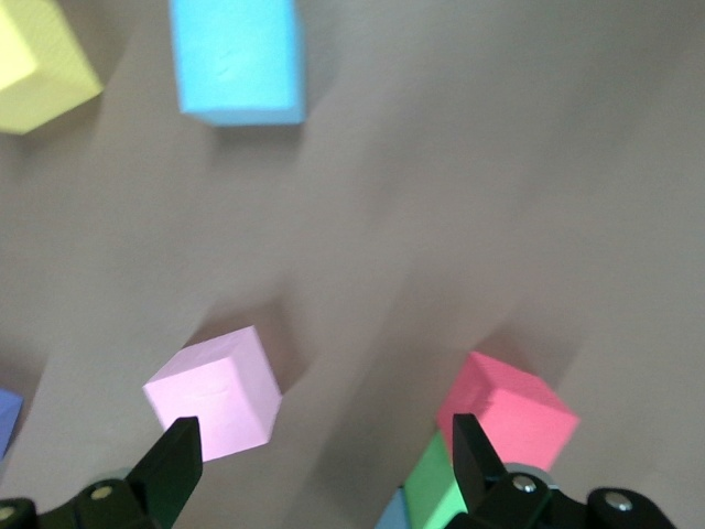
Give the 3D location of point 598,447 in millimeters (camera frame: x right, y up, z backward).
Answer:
(195, -146, -338)

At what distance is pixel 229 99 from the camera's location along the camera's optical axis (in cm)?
22.9

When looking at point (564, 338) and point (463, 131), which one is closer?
point (463, 131)

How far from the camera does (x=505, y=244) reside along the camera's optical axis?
0.995ft

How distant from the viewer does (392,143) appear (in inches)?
11.37

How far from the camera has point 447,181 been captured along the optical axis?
0.294 meters

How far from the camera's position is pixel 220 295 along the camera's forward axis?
0.308m

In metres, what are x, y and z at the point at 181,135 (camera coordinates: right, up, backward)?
(-0.118, 0.089, -0.287)

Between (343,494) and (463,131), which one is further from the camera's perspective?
(343,494)

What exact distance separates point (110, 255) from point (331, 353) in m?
0.174

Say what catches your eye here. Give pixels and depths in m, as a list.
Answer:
- pink block (216, 391): 0.261 m
- red block (506, 413): 0.261 m

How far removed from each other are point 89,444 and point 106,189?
20.2 centimetres

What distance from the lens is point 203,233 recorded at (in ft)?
0.984

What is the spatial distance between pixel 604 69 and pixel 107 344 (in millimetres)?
400

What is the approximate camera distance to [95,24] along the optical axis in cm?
27.4

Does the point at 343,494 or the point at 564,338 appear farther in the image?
the point at 343,494

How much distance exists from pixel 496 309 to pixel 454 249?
0.055 m

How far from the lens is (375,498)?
34.4 cm
